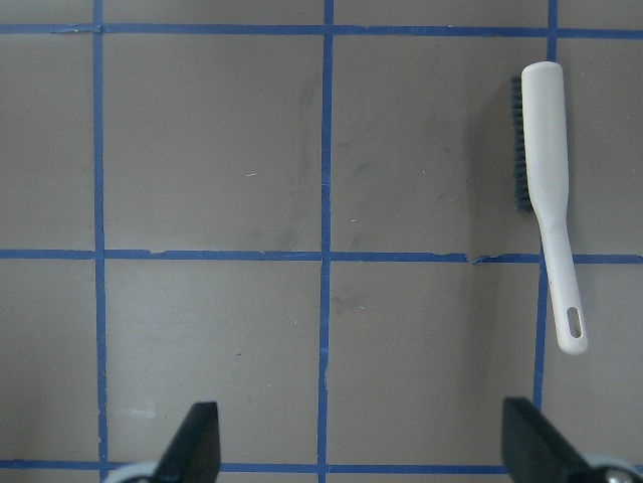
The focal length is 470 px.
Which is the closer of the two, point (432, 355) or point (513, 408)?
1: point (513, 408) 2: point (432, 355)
1
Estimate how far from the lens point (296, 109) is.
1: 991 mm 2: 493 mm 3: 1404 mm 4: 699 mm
2
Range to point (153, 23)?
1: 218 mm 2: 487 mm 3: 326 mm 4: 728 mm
2
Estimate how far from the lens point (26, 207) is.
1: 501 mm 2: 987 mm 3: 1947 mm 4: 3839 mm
1
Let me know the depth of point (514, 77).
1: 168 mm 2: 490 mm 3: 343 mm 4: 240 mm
2
